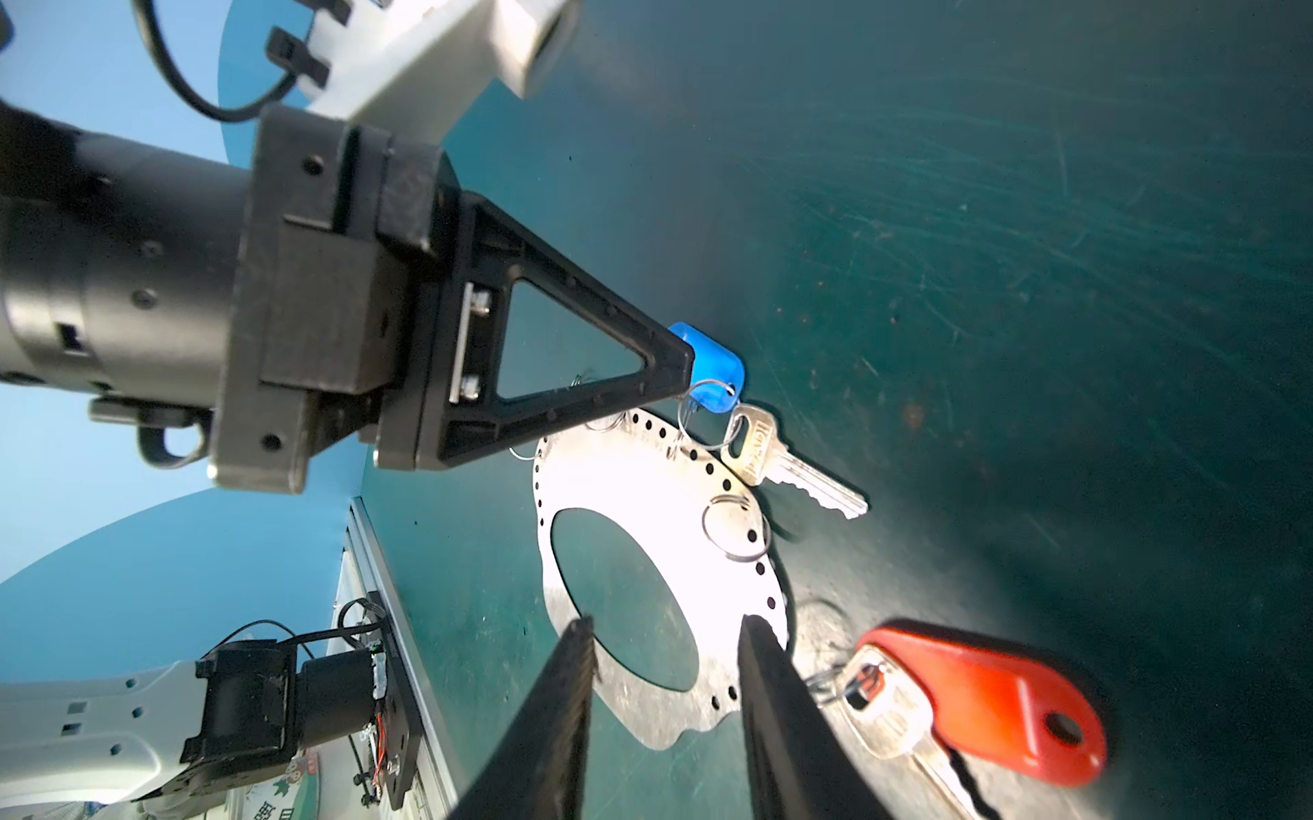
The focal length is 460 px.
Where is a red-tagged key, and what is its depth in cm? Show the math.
Location: (1014, 715)
Endpoints: (965, 752), (1000, 652)
Apparent span = √((1000 − 965)² + (752 − 652)²) = 106 px
Physical span ≈ 2.4 cm
Distance from the camera = focal length × physical span ÷ apparent span = 460 × 2.4 ÷ 106 = 10.4 cm
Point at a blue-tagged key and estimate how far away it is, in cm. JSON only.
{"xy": [718, 365], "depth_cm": 16.7}
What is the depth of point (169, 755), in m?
0.298
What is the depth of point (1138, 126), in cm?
9.7
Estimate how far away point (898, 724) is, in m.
0.116
